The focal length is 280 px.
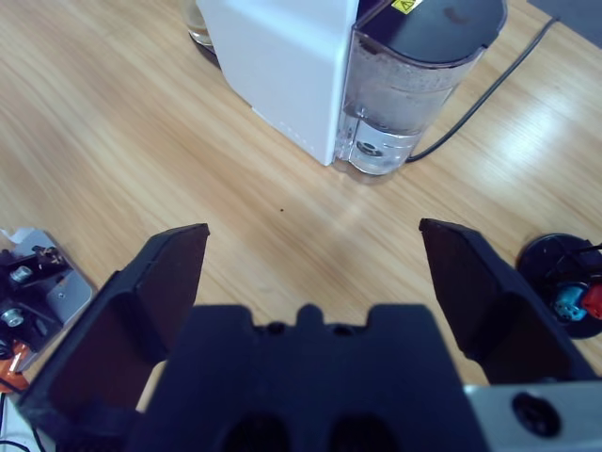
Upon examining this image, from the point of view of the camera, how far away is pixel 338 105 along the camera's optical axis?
23.4 centimetres

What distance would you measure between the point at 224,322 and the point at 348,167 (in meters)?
0.300

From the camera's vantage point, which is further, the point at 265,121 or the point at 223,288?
the point at 265,121

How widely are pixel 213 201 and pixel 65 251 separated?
0.557 feet

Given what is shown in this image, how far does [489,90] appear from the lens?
0.356m

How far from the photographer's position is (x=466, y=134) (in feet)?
1.126

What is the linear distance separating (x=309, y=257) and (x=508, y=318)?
0.234 metres

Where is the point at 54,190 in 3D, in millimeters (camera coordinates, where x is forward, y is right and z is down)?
(323, -299, -57)

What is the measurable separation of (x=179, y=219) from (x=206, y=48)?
225 millimetres

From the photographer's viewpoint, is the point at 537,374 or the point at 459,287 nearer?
the point at 537,374

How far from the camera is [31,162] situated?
1.092 ft

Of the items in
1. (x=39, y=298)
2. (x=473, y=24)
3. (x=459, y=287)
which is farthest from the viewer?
(x=39, y=298)

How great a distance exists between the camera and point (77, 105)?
1.161 ft

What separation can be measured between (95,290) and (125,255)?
1.80 inches

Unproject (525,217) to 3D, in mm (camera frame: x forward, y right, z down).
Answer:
(315, 246, -25)

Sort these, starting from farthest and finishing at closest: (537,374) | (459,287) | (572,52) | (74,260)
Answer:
(572,52)
(74,260)
(459,287)
(537,374)

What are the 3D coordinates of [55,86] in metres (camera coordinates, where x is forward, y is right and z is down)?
(0.363, -0.341, -0.206)

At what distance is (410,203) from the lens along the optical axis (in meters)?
0.320

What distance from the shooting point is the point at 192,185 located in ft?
1.067

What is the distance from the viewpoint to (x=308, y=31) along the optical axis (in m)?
0.193

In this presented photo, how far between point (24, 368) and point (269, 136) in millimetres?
356

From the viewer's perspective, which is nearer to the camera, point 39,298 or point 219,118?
point 39,298

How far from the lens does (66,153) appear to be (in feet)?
1.101
